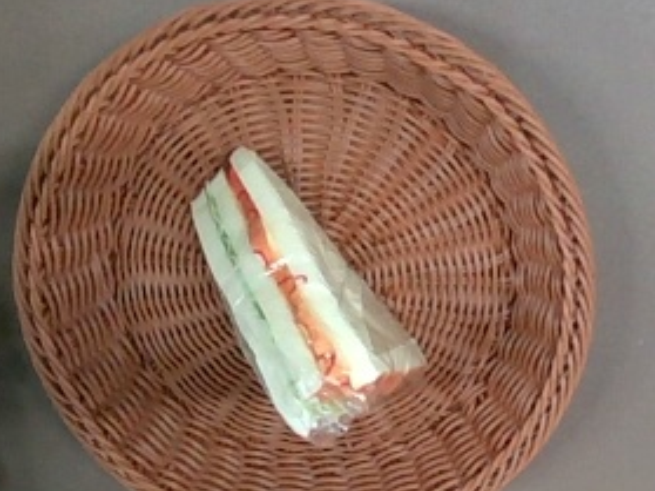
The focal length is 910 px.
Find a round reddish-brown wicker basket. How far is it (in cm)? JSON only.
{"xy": [416, 153], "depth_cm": 47.2}
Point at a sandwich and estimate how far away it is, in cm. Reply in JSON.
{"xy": [322, 341], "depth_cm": 40.4}
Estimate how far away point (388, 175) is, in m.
0.47
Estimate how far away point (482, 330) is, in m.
0.50
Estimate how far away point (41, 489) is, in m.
0.56
